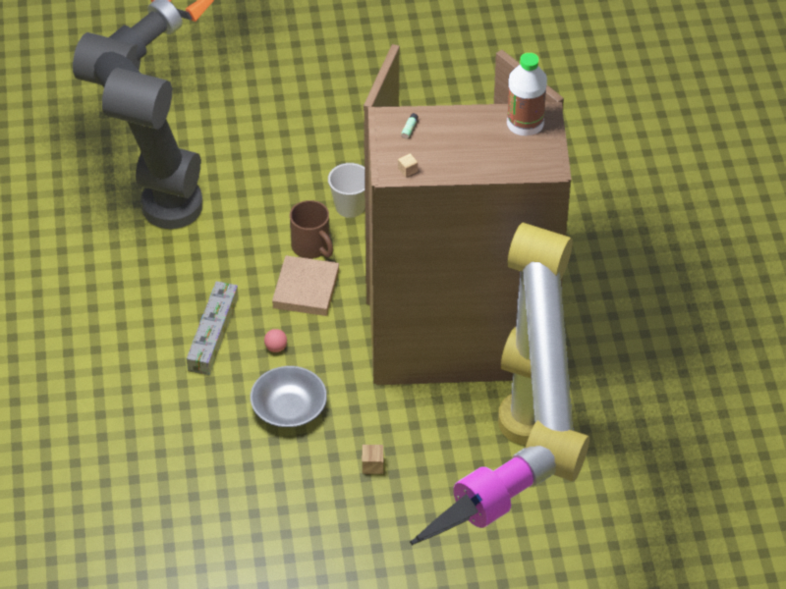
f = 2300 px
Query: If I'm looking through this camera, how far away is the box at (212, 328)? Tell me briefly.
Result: About 4.3 metres from the camera.
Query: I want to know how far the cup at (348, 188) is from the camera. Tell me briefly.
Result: 4.5 metres or so.
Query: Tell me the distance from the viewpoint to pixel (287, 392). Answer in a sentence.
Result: It's 4.2 metres away.
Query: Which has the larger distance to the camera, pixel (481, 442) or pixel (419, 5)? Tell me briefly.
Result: Pixel (419, 5).
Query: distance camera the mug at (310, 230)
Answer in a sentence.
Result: It's about 4.4 metres away.
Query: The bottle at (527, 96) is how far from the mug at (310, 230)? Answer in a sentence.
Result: It comes to 0.7 metres.
